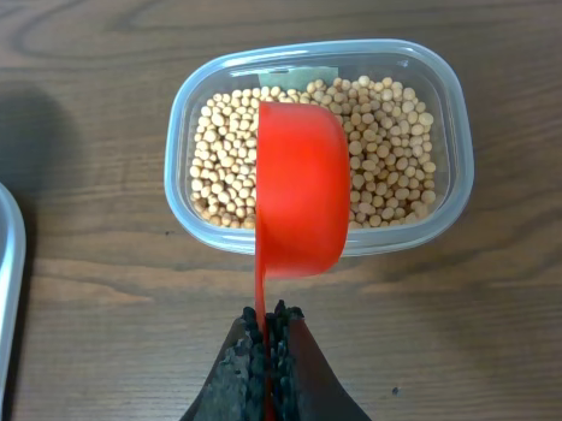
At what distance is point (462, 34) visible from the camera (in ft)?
0.983

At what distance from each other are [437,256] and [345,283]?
6.0 cm

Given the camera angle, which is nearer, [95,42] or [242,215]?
[242,215]

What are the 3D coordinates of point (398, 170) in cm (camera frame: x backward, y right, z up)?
(-22.1, 6.5, 2.2)

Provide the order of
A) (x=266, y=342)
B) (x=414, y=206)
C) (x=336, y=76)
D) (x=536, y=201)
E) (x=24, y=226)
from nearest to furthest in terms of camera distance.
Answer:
1. (x=266, y=342)
2. (x=414, y=206)
3. (x=336, y=76)
4. (x=536, y=201)
5. (x=24, y=226)

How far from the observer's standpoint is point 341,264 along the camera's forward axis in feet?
0.861

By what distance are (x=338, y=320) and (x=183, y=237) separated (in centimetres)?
12.1

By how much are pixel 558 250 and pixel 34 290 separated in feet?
1.169

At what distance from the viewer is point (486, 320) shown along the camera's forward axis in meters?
0.242

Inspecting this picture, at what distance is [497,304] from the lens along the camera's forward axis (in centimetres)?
24.4

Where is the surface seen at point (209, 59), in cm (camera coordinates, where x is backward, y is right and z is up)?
(-32.0, -5.9, 12.6)

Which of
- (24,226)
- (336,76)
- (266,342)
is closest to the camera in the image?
(266,342)

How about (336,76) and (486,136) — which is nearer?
(336,76)

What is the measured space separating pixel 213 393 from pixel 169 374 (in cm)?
21.1

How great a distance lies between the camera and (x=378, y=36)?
1.007 ft

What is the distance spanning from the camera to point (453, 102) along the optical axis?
8.31 inches

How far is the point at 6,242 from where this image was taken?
26.7 cm

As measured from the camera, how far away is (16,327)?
271 mm

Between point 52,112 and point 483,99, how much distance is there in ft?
1.123

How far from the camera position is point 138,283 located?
0.272 metres

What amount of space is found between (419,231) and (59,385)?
9.91 inches

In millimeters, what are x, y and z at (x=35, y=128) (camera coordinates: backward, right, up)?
(-321, -211, 71)

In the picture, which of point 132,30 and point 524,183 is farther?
point 132,30
